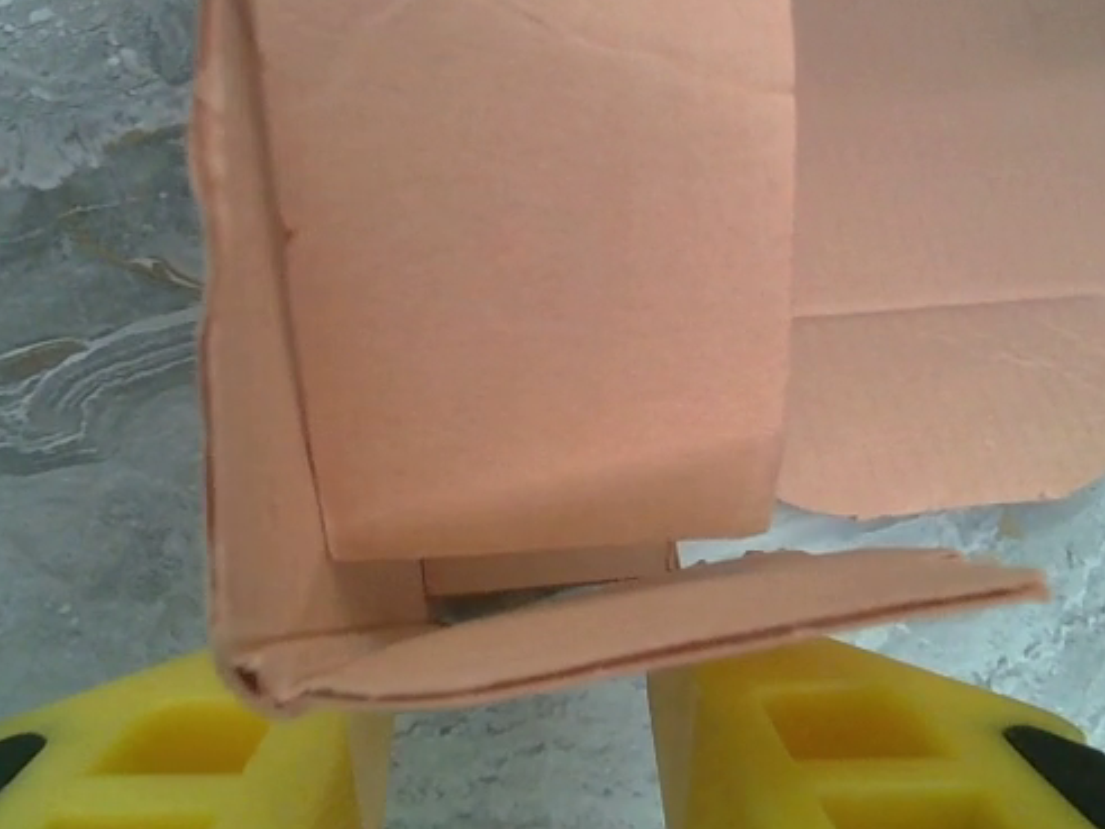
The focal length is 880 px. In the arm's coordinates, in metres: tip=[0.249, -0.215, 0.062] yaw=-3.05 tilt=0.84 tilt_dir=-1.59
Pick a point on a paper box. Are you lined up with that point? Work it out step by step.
Paper box: at (519, 205)
Going straight down, the gripper lands at: (480, 658)
Offset right in the picture ≈ -0.005 m, after correcting for the viewing angle (in raw pixels, the point is right of the landing spot)
Offset up in the picture ≈ 0.028 m
Picture right, in the arm's axes = (cos(yaw), sin(yaw)) = (cos(-3.05), sin(-3.05)) = (-0.996, -0.091)
Picture up, in the arm's axes = (-sin(yaw), cos(yaw)) = (0.091, -0.996)
Move = offset right · picture right + offset up · picture up = -0.005 · (-0.996, -0.091) + 0.028 · (0.091, -0.996) = (0.008, -0.027) m
New position = tip + move = (0.249, -0.215) + (0.008, -0.027) = (0.257, -0.242) m
Distance to move = √(0.008² + (-0.027)²) = 0.028 m
Lined up (within 0.02 m)? 0.028 ≥ 0.02, so no
